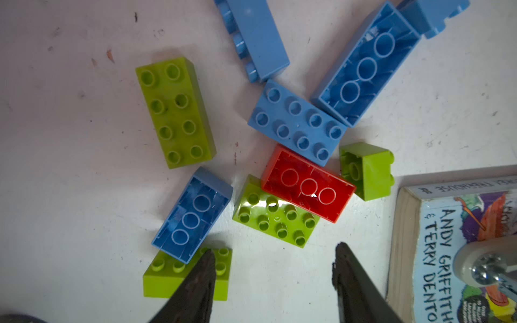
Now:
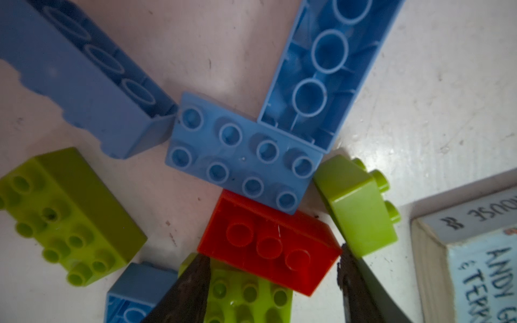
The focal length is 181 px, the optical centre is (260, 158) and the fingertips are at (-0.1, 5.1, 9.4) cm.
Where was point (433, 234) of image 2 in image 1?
[413, 194]
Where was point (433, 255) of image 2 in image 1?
[410, 208]
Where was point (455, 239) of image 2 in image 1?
[426, 197]
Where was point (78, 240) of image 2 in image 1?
[191, 126]
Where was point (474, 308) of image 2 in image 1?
[427, 249]
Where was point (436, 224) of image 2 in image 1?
[416, 190]
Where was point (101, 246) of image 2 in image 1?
[201, 138]
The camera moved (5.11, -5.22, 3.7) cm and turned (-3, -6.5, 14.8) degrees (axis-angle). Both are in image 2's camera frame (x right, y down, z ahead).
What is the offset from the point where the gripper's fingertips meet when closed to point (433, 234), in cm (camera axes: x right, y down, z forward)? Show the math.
Same point in image 1: (413, 194)
Lens distortion: small
With the camera's turn undone = (413, 194) rotated by (3, 6.5, -14.8) degrees = (455, 140)
Parallax in y = 140 - 234 = -94 px
Pixels from centre = 140 - 158 = -18 px
Depth = (focal length * move down - pixels from centre * move ahead) / parallax = (181 * (-5.22) - (-18) * 3.7) / (-94) = (-944.82 - (-66.6)) / (-94) = -878.22 / (-94) = 9.3 cm
Right of the camera ~ 8.9 cm
Down from the camera ~ 3.7 cm
From the fingertips = (right, down, depth) - fingertips = (8.9, 3.7, 9.3) - (-0.1, 5.1, 9.4) = (9.0, -1.4, -0.1) cm
Would the fingertips close on that exact spot? no
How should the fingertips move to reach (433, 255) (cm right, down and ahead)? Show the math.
Same point in image 1: (410, 208)
Lens distortion: small
With the camera's turn undone = (410, 208) rotated by (3, 6.5, -14.8) degrees = (455, 156)
Parallax in y = 156 - 255 = -99 px
Pixels from centre = 156 - 158 = -2 px
Depth = (focal length * move down - pixels from centre * move ahead) / parallax = (181 * (-5.22) - (-2) * 3.7) / (-99) = (-944.82 - (-7.4)) / (-99) = -937.42 / (-99) = 9.5 cm
Right of the camera ~ 9.0 cm
Down from the camera ~ 4.7 cm
From the fingertips = (right, down, depth) - fingertips = (9.0, 4.7, 9.5) - (-0.1, 5.1, 9.4) = (9.1, -0.4, 0.1) cm
Would the fingertips close on that exact spot? no
